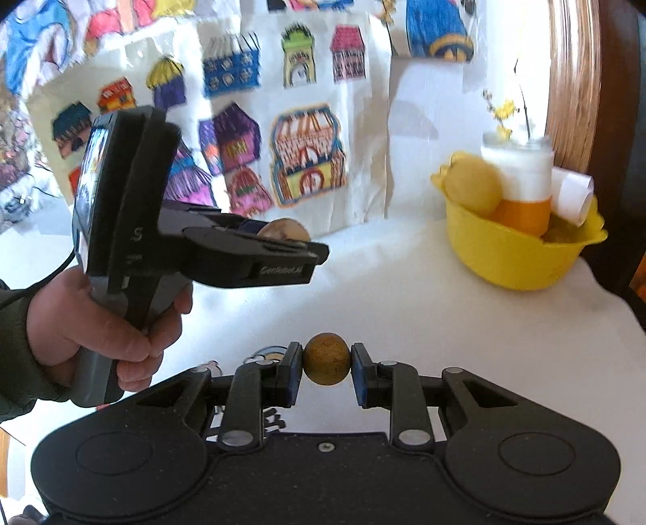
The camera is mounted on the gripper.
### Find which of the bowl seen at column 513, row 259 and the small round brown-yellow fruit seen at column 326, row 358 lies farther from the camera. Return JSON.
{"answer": "bowl"}

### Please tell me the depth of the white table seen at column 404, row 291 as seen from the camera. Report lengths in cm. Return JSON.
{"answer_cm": 32.2}

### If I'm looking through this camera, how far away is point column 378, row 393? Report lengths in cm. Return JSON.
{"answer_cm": 9.6}

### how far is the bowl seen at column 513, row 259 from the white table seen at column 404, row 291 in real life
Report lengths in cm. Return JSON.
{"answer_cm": 12.3}

